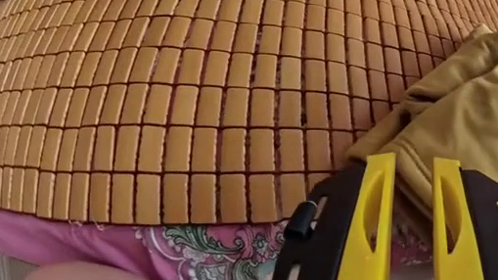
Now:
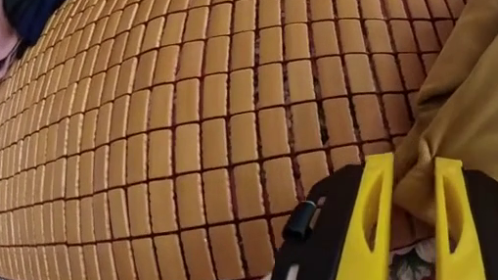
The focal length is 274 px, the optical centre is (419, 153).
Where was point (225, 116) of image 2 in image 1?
[222, 87]
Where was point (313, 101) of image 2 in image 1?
[298, 91]
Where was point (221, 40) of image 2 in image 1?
[229, 25]
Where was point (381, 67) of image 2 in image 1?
[354, 77]
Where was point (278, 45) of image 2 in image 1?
[276, 41]
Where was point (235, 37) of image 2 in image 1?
[241, 26]
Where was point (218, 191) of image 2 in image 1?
[206, 146]
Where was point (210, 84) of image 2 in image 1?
[214, 58]
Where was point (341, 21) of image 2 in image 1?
[330, 34]
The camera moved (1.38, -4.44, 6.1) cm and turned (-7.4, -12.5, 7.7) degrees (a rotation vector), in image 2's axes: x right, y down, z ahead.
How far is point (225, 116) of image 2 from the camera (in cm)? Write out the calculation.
In image 1: (222, 87)
Lens distortion: too large to triangulate
Depth ≈ 20.8 cm
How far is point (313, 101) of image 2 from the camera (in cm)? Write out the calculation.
In image 1: (298, 91)
Lens distortion: too large to triangulate
Depth ≈ 23.2 cm
